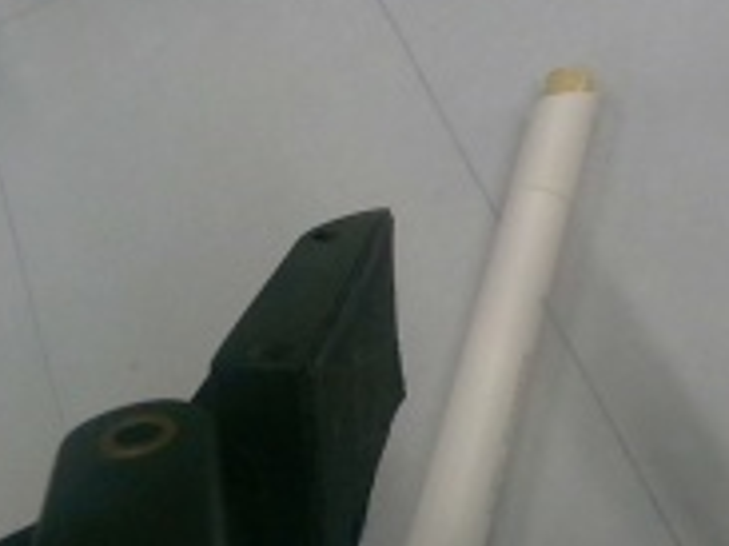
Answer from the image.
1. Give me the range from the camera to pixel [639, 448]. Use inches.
The distance between the lens and pixel [639, 448] is 5.8 inches.
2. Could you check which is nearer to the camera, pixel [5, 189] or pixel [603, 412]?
Between pixel [5, 189] and pixel [603, 412], the one that comes first in depth is pixel [603, 412].
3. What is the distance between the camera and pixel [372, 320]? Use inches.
In this image, the depth of pixel [372, 320] is roughly 3.6 inches.
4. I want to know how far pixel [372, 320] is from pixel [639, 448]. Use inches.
Going straight from pixel [372, 320] to pixel [639, 448] covers 3.1 inches.
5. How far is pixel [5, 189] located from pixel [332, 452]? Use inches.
Between pixel [5, 189] and pixel [332, 452], the distance is 5.9 inches.
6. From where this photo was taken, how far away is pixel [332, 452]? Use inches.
The camera is separated from pixel [332, 452] by 3.1 inches.
